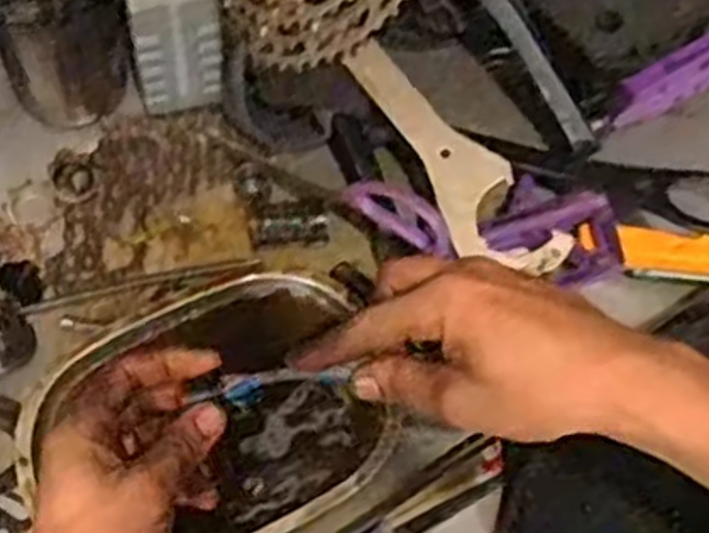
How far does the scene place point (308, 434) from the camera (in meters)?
0.58

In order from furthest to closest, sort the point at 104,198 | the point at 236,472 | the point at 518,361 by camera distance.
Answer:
the point at 104,198
the point at 236,472
the point at 518,361

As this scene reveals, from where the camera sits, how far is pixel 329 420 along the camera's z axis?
1.911 ft

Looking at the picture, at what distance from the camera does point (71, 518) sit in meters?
0.44

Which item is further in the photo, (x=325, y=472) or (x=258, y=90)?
(x=258, y=90)

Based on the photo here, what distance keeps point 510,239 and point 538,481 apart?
0.505 ft

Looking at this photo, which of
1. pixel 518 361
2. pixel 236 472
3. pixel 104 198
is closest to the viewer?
pixel 518 361

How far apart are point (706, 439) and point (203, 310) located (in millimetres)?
299

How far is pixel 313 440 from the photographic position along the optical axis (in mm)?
581

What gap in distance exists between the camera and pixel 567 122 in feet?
2.12

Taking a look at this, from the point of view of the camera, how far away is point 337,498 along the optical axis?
0.56 meters

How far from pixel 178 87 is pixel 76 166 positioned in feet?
0.28

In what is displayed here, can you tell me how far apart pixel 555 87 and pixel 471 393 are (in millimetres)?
267

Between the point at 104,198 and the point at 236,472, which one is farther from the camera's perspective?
the point at 104,198

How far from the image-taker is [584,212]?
2.067 feet

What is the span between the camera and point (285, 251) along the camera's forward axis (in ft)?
2.09

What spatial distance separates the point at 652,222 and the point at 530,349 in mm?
223

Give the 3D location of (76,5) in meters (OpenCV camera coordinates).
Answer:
(-0.157, -0.147, 0.559)

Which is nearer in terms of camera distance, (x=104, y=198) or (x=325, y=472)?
(x=325, y=472)

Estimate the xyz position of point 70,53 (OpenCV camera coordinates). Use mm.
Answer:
(-171, -128, 595)

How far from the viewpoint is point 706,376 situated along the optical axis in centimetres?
43.6

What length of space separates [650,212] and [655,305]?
5.8 centimetres

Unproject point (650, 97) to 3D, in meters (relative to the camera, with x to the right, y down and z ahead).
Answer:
(0.176, -0.101, 0.628)
